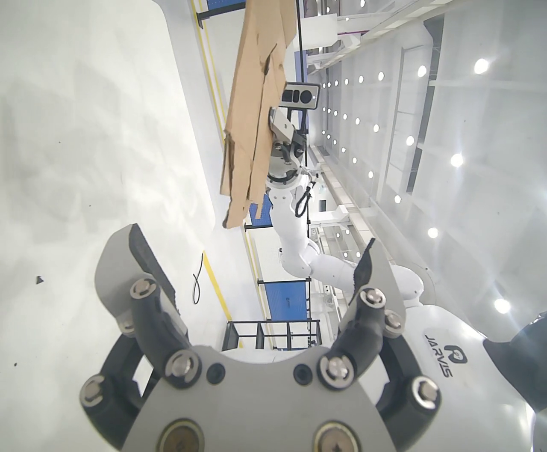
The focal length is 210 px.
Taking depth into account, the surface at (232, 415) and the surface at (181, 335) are 3.1 centimeters apart.
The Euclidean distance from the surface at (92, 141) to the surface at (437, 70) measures 571.2 centimeters.
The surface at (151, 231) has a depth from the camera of 38.4 centimeters.
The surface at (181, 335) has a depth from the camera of 7.0 centimeters.
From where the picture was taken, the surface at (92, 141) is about 26.5 centimeters away.
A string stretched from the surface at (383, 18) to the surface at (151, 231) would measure 638.7 centimeters.
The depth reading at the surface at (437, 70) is 357.8 centimeters.
